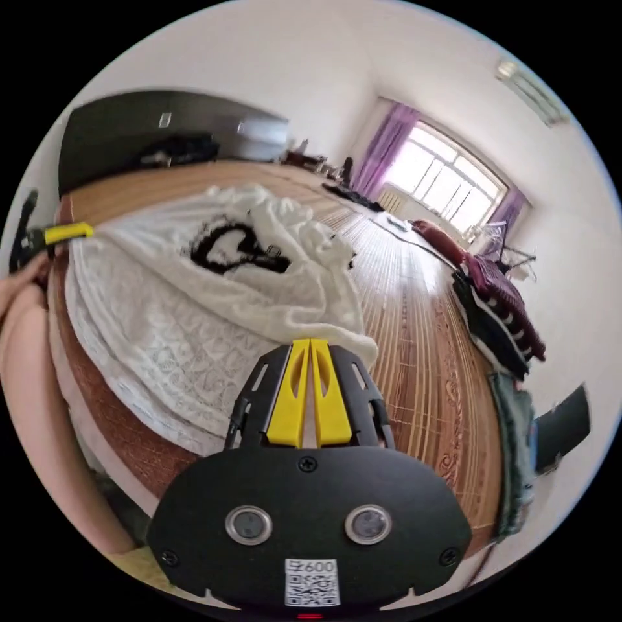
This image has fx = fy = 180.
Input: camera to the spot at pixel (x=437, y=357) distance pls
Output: Maybe 32 centimetres.
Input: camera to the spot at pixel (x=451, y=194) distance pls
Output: Maybe 302 centimetres.
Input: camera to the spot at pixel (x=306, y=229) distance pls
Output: Maybe 36 centimetres.
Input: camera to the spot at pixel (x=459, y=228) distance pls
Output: Maybe 340 centimetres.
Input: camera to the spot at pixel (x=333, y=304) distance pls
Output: Maybe 28 centimetres.
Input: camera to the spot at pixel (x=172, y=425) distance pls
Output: Maybe 12 centimetres.
